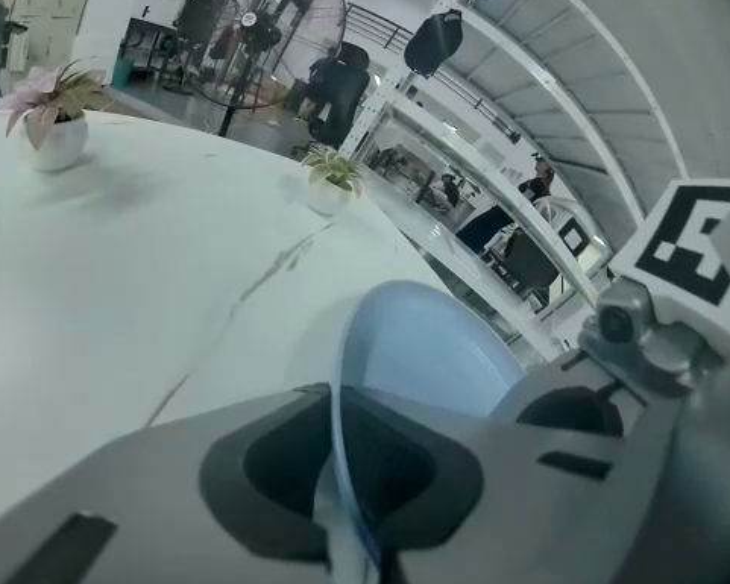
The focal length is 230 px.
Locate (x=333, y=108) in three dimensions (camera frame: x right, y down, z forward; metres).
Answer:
(-0.214, -1.477, 1.509)

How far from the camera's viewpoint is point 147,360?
0.075 metres

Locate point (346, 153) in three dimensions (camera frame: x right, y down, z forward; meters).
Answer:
(-0.057, -0.516, 0.768)

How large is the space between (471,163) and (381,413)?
0.915m

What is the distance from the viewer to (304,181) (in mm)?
327

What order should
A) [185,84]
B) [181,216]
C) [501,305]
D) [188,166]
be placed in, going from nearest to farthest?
[181,216] → [188,166] → [501,305] → [185,84]

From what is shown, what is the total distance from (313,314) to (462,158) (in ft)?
2.994

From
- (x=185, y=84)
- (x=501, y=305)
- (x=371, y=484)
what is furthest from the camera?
(x=185, y=84)

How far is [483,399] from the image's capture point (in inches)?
7.68

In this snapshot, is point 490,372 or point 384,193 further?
point 384,193

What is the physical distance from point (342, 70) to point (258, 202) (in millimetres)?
1934

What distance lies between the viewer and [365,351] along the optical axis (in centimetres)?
15.5

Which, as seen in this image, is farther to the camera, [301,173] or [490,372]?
[301,173]

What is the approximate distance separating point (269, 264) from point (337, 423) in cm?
12.3

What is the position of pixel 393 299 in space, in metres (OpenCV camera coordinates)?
(0.024, 0.006, 0.188)

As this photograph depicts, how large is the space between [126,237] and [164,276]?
0.141ft

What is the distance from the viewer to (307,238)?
0.726ft

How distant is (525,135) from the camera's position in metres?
1.055

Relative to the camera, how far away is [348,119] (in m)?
1.577

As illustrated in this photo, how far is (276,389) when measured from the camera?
0.110 meters

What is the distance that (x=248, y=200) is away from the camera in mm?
202

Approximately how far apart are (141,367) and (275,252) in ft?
0.425

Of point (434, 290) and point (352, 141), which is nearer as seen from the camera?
point (434, 290)
